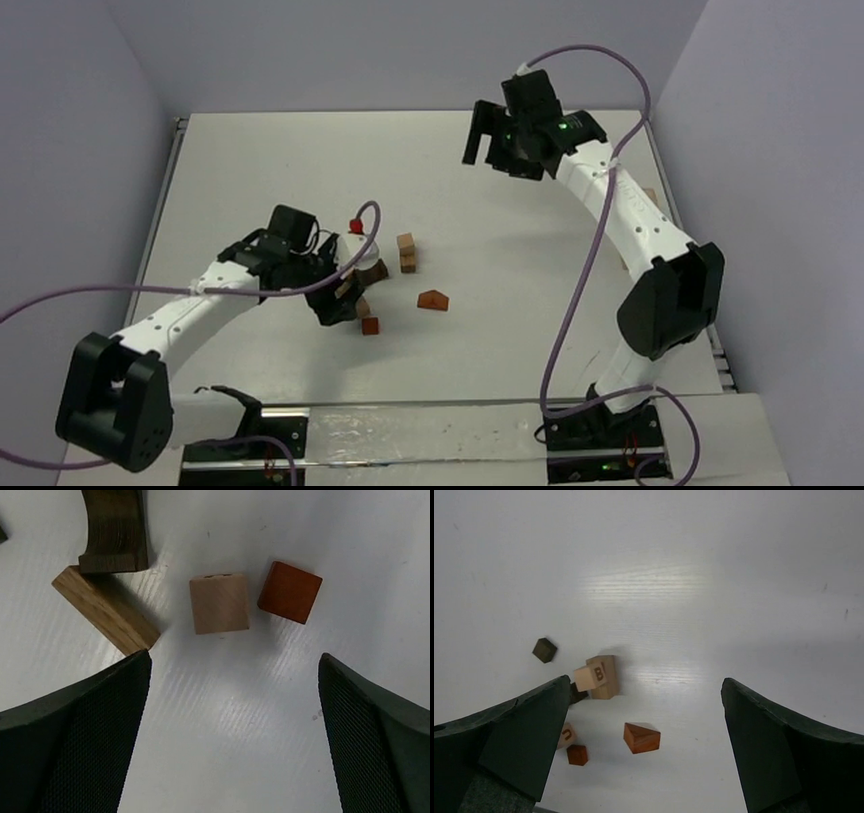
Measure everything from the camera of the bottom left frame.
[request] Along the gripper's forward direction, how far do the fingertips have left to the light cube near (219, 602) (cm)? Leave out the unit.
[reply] 4.3
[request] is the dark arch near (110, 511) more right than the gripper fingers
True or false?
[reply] false
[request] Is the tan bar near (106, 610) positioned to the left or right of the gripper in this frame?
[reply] left
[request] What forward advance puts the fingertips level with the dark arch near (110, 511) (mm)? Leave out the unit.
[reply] 80
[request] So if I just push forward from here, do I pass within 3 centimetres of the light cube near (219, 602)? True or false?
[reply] true
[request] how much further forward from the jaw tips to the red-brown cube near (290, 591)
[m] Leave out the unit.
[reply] 0.060
